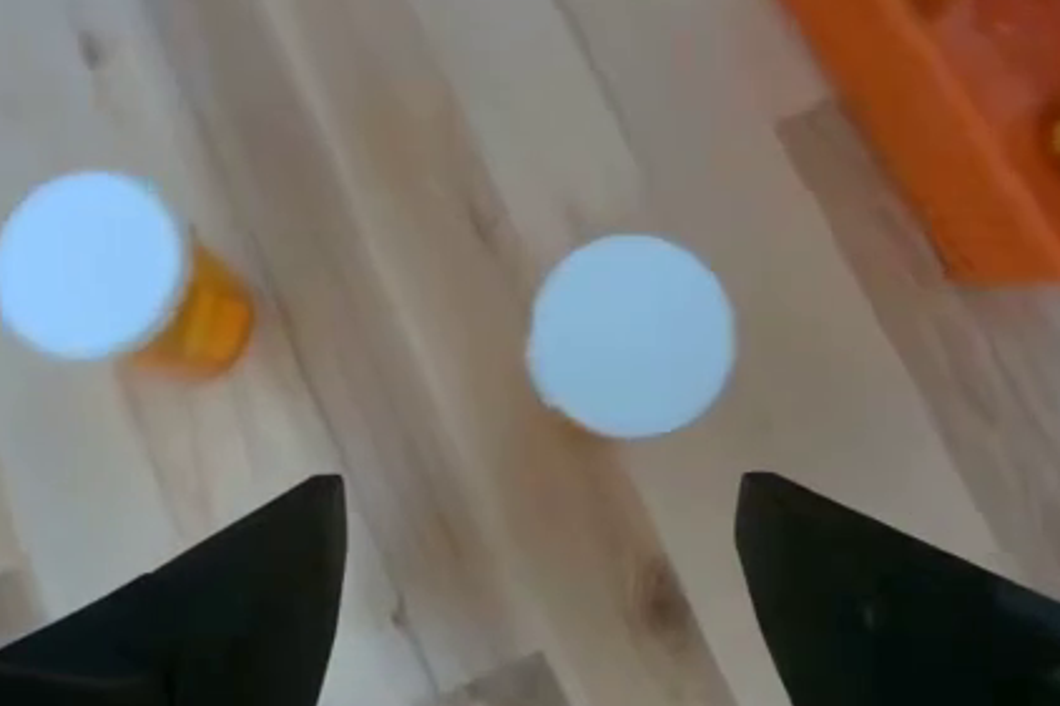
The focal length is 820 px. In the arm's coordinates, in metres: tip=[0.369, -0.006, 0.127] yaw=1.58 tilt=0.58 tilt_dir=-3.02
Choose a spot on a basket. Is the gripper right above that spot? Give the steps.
Basket: at (945, 154)
Where the gripper would land: (545, 537)
Gap right in the picture ≈ 0.105 m
Gap up in the picture ≈ 0.096 m
Picture right, in the arm's axes = (cos(yaw), sin(yaw)) = (cos(1.58), sin(1.58)) = (-0.009, 1.000)
Picture up, in the arm's axes = (-sin(yaw), cos(yaw)) = (-1.000, -0.009)
Move = gap right × picture right + gap up × picture up = 0.105 × (-0.009, 1.000) + 0.096 × (-1.000, -0.009) = (-0.097, 0.104) m
New position = tip + move = (0.369, -0.006) + (-0.097, 0.104) = (0.272, 0.098) m
Distance to move = √((-0.097)² + 0.104²) = 0.142 m
Lined up (within 0.02 m)? 0.142 ≥ 0.02, so no
